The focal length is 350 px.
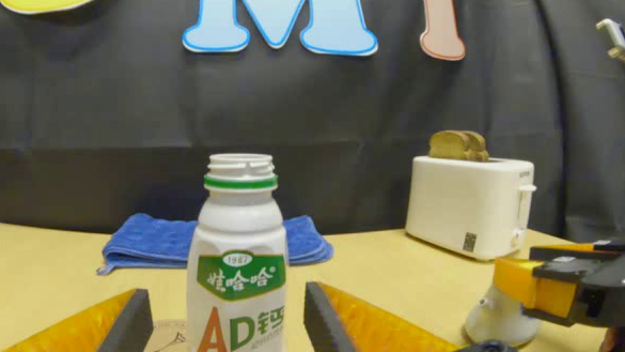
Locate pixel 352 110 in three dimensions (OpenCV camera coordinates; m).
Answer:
(0.083, -0.145, 0.674)

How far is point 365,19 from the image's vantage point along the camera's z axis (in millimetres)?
659

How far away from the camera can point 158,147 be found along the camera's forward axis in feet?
1.88

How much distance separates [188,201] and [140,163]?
0.12m

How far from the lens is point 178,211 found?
1.999ft

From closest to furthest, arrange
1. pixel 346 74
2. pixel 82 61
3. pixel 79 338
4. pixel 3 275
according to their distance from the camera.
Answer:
pixel 79 338
pixel 3 275
pixel 82 61
pixel 346 74

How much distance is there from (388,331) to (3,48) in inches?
30.25

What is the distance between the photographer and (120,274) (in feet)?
1.37

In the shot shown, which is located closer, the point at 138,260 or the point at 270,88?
the point at 138,260

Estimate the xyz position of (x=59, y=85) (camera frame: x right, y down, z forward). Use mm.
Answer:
(-459, -187, 480)

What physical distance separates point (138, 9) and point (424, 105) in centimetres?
64.7

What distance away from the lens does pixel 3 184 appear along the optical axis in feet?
1.54

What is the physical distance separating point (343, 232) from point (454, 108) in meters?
0.42

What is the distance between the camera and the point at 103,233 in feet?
1.86

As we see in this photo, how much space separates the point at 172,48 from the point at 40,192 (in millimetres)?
415

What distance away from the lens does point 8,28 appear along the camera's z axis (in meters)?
0.41

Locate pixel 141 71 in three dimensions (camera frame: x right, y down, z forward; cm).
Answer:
(-30.5, -21.7, 53.7)

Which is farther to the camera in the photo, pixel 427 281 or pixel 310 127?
pixel 310 127

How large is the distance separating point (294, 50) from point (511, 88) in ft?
2.21

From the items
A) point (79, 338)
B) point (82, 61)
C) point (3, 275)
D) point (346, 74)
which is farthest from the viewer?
point (346, 74)

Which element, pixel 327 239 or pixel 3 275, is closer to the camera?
pixel 3 275

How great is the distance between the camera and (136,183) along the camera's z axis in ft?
1.87

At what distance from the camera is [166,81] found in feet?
1.82
